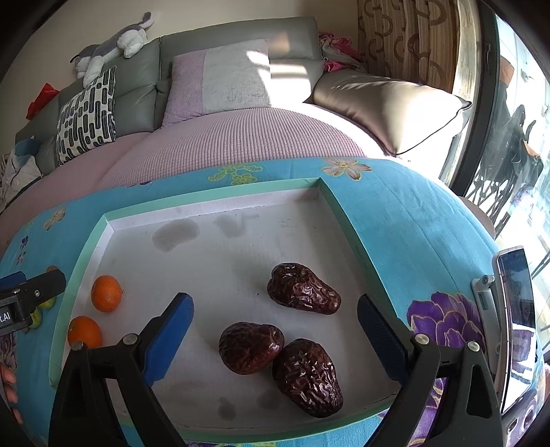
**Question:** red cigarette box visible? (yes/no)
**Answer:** No

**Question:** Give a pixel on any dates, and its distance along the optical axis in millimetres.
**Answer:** column 303, row 289, 141 millimetres

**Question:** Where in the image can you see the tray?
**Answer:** column 213, row 254

